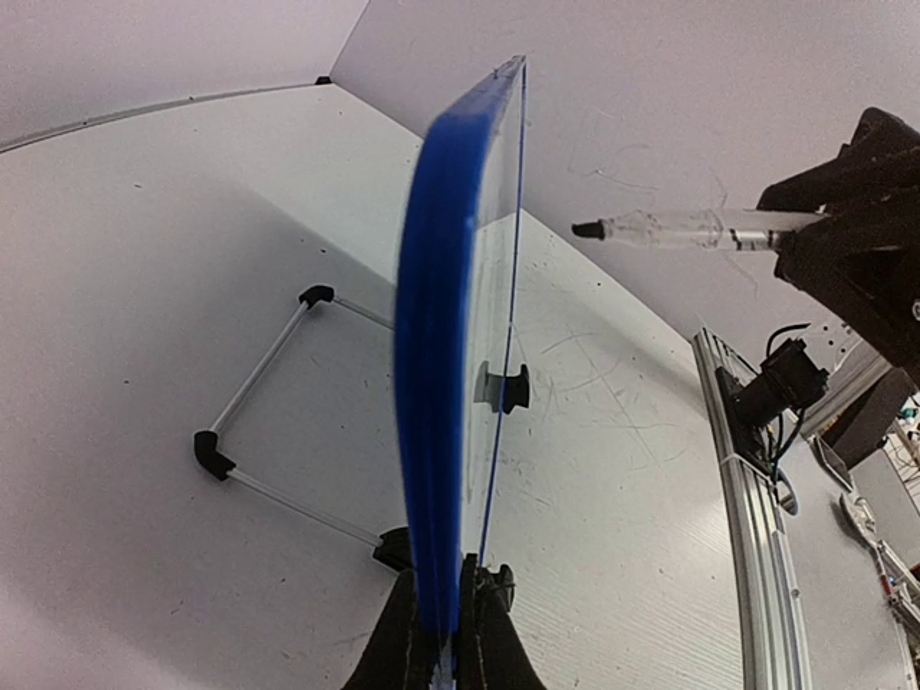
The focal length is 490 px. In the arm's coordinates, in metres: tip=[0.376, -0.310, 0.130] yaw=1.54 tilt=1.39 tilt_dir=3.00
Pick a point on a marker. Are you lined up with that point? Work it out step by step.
Marker: at (726, 229)
Spot straight below the gripper: (296, 677)
Error right in the picture ≈ 0.028 m
Error up in the picture ≈ 0.051 m
Picture right, in the arm's axes = (cos(yaw), sin(yaw)) = (cos(1.54), sin(1.54)) = (0.031, 1.000)
Picture up, in the arm's axes = (-sin(yaw), cos(yaw)) = (-1.000, 0.031)
Move = error right × picture right + error up × picture up = 0.028 × (0.031, 1.000) + 0.051 × (-1.000, 0.031) = (-0.050, 0.030) m
Goal = tip + move = (0.376, -0.310) + (-0.050, 0.030) = (0.326, -0.280) m
Distance to move = √((-0.050)² + 0.030²) = 0.058 m
Lined up (within 0.02 m)? 0.058 ≥ 0.02, so no
